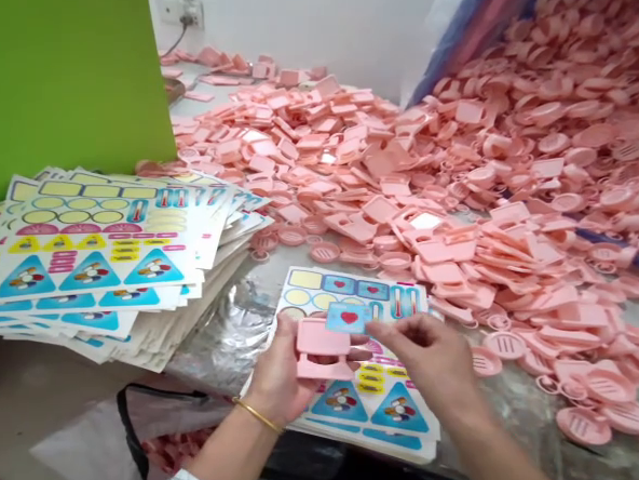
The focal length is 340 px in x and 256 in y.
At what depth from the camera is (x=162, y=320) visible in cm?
35.9

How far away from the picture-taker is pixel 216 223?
44.9cm

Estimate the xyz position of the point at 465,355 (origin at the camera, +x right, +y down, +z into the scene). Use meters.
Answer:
(0.125, 0.133, 0.297)

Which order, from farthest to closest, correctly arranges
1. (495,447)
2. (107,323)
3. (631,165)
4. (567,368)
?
(631,165), (567,368), (107,323), (495,447)

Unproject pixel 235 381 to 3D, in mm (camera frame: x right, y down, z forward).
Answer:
(-98, 217, 369)

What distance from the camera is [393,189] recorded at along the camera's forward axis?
2.383ft

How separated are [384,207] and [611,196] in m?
0.44

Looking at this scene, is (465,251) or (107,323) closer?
(107,323)

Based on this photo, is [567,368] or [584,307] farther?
[584,307]

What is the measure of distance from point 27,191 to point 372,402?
561mm

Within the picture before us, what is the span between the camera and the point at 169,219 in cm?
44.0

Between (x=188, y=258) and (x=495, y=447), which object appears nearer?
(x=495, y=447)

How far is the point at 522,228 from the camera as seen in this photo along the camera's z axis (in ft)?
2.20

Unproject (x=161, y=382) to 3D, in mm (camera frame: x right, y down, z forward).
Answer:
(-275, 328, 539)

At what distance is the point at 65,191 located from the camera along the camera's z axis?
45.7 cm

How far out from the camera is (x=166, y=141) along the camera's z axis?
0.66 metres

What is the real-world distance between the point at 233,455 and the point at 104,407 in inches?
13.84

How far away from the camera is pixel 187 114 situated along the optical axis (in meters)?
0.93

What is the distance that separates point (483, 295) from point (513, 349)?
0.10 meters

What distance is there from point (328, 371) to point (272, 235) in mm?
315

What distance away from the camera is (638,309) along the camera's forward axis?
61.2cm

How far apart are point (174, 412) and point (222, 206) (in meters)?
0.45

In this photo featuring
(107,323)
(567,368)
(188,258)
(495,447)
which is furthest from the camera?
(567,368)
